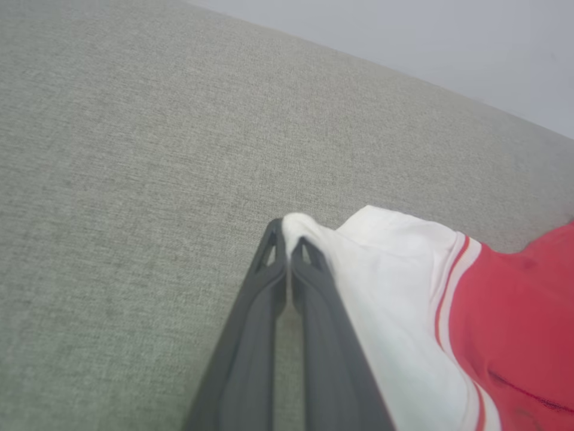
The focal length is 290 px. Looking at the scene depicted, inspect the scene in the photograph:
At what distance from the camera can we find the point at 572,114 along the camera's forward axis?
0.621 metres

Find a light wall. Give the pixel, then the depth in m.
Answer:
(486, 42), 0.526 m

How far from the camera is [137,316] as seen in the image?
0.129m

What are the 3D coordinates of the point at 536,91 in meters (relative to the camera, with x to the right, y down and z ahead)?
(0.549, -0.272, 0.589)

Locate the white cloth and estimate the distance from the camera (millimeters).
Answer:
(390, 282), 157 millimeters

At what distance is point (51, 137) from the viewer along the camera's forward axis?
16.5 cm

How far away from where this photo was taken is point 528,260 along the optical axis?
19.9cm

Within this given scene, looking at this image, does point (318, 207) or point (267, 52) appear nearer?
point (318, 207)

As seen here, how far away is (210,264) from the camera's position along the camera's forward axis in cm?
14.8

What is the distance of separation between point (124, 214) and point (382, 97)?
10.40 inches

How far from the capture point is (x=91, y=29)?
0.796 ft

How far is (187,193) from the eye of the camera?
0.544 ft

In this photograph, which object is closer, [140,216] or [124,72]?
[140,216]

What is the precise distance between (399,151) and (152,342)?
0.219m

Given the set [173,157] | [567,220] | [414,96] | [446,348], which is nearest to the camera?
[446,348]

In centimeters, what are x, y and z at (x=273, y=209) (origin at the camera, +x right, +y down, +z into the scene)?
(-0.7, -0.4, 17.5)

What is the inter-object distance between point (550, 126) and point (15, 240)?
94.4 cm

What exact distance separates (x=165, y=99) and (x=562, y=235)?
0.332 meters

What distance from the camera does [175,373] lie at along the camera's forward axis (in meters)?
0.123
